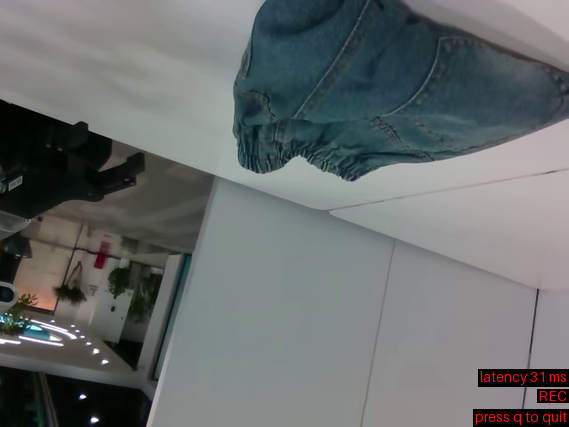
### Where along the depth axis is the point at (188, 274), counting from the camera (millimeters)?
929 mm.

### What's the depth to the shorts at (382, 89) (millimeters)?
374 mm.

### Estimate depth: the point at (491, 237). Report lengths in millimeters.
899 mm.

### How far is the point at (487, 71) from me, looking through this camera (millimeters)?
374 mm.

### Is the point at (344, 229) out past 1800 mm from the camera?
No.

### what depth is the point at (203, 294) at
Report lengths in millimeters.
922 mm.

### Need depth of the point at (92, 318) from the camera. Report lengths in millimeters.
5062 mm.

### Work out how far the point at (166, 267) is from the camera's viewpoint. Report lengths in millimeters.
5402 mm.

